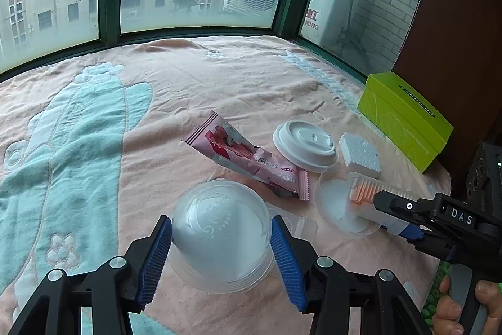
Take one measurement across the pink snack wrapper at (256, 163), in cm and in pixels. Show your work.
Actual size ≈ 13.4 cm
Edges: (198, 126), (309, 198)
Size in pixels = √((309 - 198)² + (198 - 126)²) = 132 px
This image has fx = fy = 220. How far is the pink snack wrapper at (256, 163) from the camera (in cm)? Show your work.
Depth = focal length × actual size / size in pixels = 220 × 13.4 / 132 = 22.3 cm
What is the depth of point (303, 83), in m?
0.411
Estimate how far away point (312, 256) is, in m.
0.081
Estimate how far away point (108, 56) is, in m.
0.404
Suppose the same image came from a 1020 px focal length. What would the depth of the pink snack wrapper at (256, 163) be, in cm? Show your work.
Depth = focal length × actual size / size in pixels = 1020 × 13.4 / 132 = 103.5 cm
